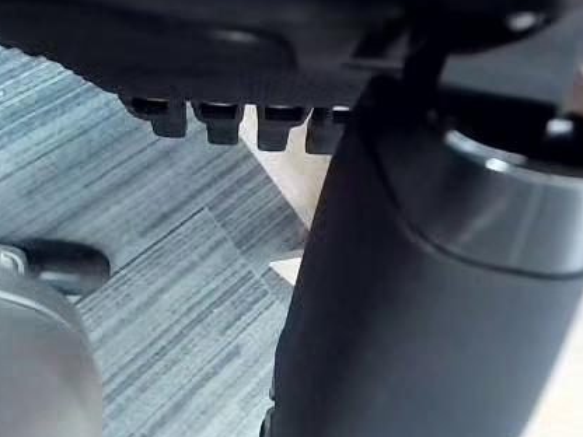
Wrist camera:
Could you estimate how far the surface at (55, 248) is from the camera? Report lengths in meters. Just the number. 0.517
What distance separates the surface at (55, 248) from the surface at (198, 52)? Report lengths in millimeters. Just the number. 552
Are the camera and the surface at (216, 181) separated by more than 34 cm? Yes.
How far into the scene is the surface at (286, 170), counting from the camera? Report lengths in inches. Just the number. 24.6
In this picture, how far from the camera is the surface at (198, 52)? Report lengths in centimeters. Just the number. 5.3
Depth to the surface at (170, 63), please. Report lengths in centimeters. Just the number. 5.9
